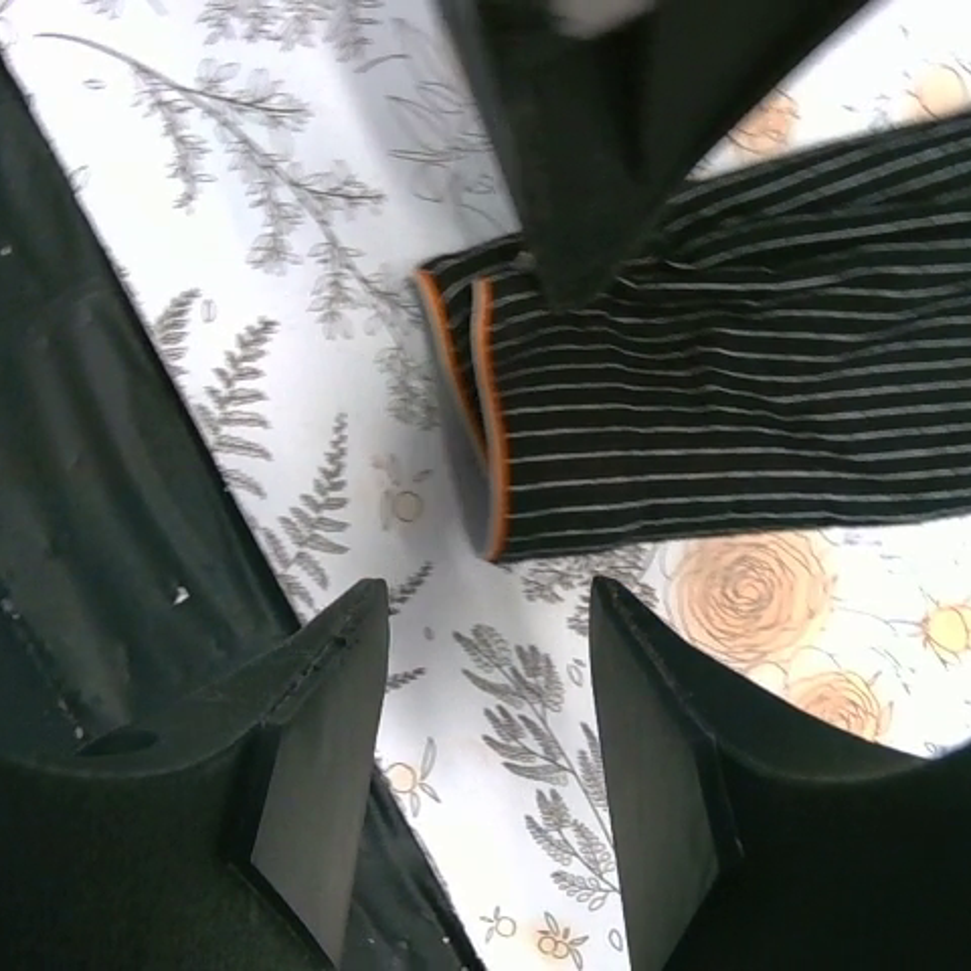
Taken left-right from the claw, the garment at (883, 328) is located 90 mm right.
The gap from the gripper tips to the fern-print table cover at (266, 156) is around 120 mm.
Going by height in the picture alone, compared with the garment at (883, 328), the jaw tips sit lower.
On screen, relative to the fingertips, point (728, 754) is lower.
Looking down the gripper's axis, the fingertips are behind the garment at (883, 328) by 64 mm.
